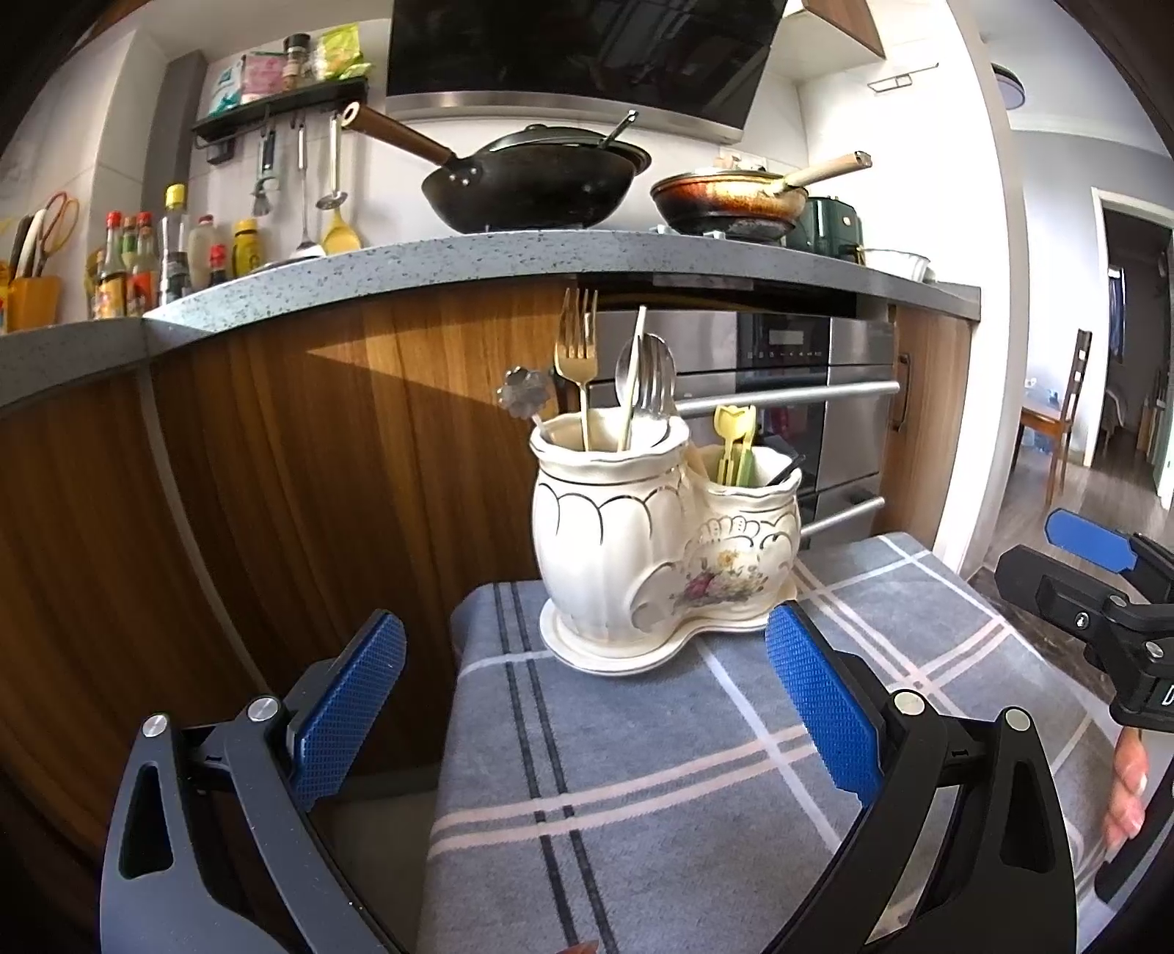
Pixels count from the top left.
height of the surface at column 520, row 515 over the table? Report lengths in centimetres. 0.0
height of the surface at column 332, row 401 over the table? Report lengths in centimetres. 15.6
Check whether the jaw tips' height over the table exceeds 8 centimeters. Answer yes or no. Yes
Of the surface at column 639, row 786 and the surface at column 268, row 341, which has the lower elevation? surface at column 639, row 786
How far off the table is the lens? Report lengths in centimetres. 22.0
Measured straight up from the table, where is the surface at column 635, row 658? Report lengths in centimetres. 1.9
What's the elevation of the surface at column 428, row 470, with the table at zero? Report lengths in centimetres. 6.9
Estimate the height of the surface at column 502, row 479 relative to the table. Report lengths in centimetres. 4.4
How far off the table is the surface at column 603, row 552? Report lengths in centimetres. 10.2
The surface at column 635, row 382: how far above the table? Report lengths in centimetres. 17.1
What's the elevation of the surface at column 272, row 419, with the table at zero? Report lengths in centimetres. 15.2
